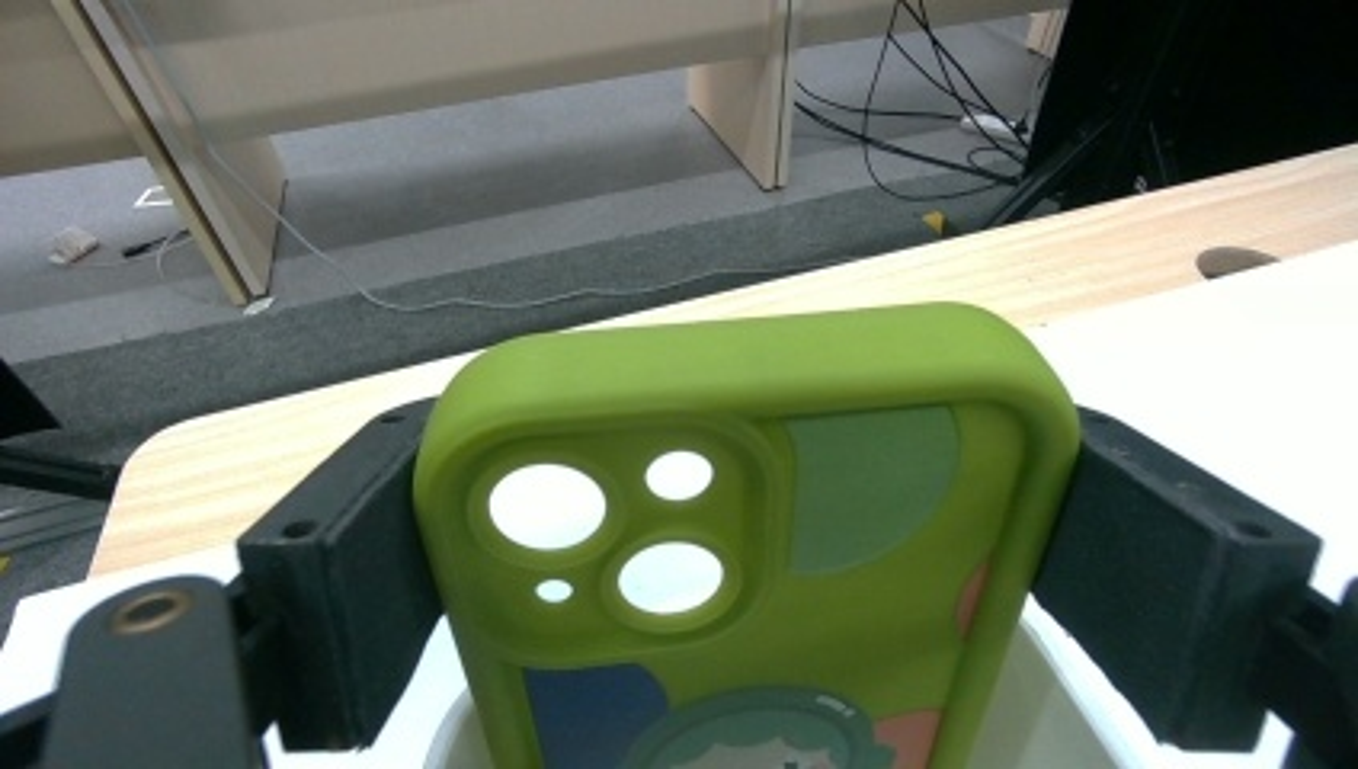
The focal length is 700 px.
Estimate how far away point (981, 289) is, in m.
0.357
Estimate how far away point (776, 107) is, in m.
1.565
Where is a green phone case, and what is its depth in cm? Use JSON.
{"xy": [738, 504], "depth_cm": 8.2}
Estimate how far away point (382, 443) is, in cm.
8.3
